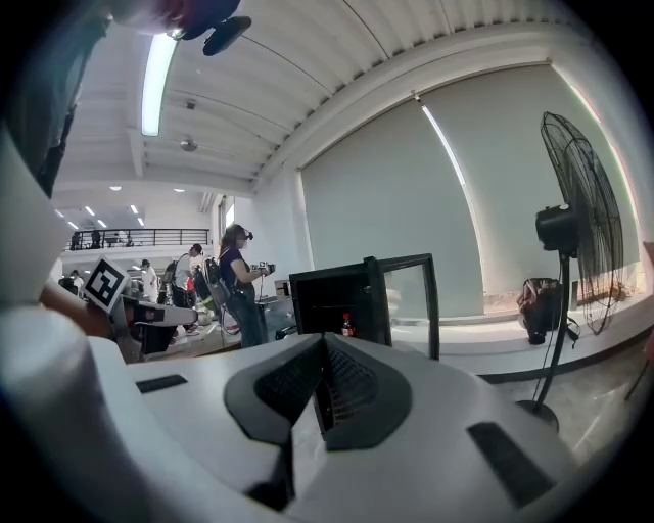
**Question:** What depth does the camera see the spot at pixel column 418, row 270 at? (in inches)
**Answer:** 24.7 inches

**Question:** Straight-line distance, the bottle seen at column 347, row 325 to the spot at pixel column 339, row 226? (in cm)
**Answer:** 127.7 centimetres

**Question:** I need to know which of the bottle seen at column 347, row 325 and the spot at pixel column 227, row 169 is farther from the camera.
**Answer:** the spot at pixel column 227, row 169

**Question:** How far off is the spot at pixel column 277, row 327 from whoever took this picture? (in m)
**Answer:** 1.509 metres

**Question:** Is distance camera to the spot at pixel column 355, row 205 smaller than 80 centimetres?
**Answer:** no

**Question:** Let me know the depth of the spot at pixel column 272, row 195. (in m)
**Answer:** 2.325 metres

